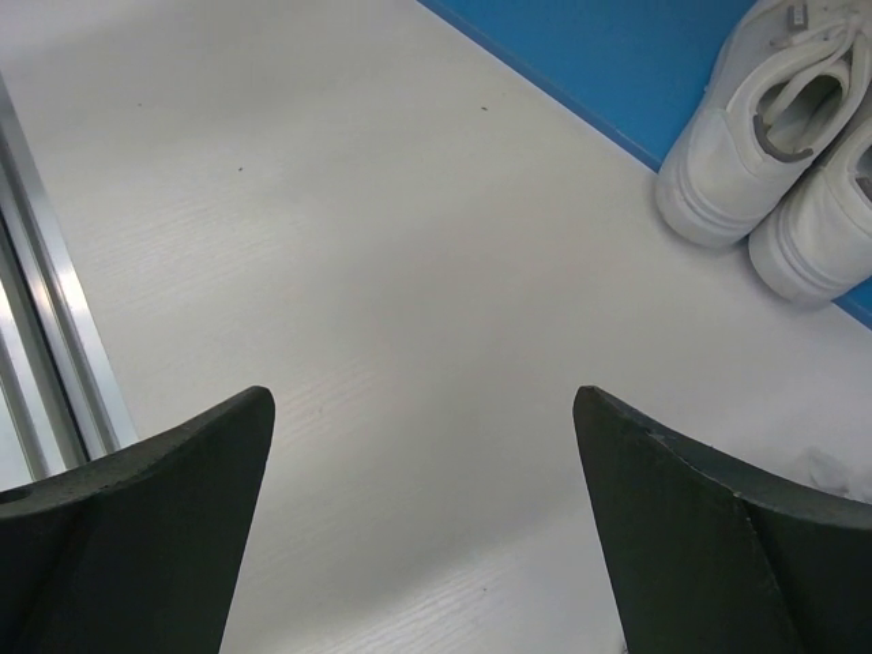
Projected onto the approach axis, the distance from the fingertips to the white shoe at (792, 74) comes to 232 mm.
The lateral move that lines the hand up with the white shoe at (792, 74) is 212 mm right.
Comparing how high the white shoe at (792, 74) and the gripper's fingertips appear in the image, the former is higher.
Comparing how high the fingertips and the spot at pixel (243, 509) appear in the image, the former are higher.
